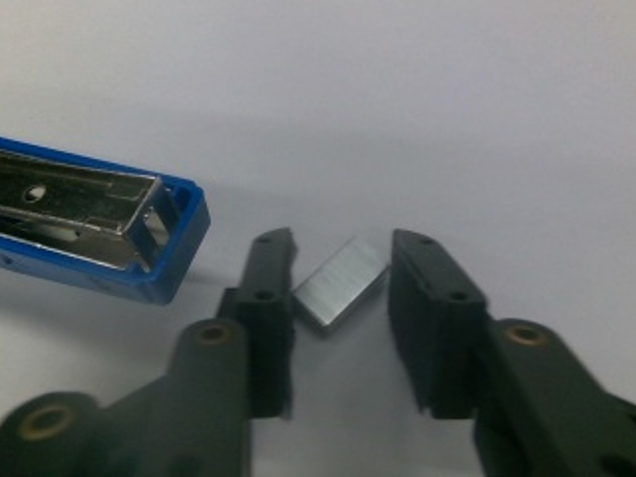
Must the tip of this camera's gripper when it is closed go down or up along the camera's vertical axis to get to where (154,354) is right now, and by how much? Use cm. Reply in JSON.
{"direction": "down", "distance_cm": 2.2}

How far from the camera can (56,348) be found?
10.3 centimetres

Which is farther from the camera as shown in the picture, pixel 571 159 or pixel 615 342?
pixel 571 159

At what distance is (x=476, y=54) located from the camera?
6.68 inches

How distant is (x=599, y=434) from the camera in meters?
0.049

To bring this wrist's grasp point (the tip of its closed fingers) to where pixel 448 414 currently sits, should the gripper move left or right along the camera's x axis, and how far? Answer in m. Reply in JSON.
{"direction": "right", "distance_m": 0.017}

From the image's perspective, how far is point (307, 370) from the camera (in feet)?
0.337

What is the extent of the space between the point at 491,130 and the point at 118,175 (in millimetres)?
120

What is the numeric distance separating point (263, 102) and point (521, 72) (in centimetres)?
9.8

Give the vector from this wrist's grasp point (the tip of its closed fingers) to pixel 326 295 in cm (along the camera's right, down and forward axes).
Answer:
(-0.3, 0.6, -2.1)

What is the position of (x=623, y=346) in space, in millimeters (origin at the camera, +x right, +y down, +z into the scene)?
(75, 27, 109)

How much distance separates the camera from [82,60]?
0.161 m

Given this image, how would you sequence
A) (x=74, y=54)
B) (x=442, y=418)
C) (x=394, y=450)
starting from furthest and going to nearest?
(x=74, y=54) → (x=394, y=450) → (x=442, y=418)

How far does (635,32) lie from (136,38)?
7.98 inches

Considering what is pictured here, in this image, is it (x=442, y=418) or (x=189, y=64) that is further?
(x=189, y=64)

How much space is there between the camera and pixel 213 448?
0.046m

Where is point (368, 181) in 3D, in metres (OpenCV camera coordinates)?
(0.016, -0.018, 0.134)

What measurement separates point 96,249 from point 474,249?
0.313 ft

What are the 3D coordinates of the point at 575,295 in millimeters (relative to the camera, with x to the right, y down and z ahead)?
(68, 15, 116)

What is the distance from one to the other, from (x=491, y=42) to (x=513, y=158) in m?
0.062

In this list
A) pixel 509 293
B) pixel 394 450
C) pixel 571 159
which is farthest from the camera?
pixel 571 159

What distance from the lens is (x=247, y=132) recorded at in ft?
0.471

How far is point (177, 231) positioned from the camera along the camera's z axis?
0.082m

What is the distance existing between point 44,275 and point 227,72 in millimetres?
102

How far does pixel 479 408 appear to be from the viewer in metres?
0.068

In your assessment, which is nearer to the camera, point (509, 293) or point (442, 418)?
point (442, 418)

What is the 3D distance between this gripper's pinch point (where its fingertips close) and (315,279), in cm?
2.1
